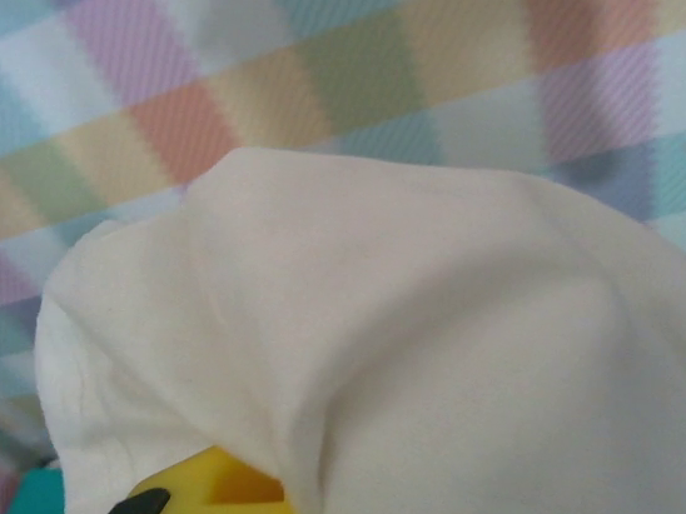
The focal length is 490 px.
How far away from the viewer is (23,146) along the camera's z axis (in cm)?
48.7

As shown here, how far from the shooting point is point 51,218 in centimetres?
54.3

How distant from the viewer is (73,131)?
18.54 inches

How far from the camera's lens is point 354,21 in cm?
38.3

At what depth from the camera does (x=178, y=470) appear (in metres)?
0.070

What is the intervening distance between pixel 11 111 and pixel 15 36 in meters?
0.077

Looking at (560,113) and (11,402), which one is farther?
(11,402)

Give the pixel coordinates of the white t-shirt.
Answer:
[452, 348]

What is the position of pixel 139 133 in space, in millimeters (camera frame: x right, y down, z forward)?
(-193, -118, 464)

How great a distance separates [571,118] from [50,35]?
44.9 cm

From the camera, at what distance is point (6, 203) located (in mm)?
536

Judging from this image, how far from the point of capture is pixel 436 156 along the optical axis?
1.473ft

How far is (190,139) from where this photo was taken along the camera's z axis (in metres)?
0.463

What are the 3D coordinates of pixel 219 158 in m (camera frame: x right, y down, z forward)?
(-0.119, -0.096, 0.473)

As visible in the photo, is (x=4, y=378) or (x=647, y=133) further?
(x=4, y=378)

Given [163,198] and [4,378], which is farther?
[4,378]

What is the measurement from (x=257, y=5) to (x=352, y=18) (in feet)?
0.248

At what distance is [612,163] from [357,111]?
233 mm
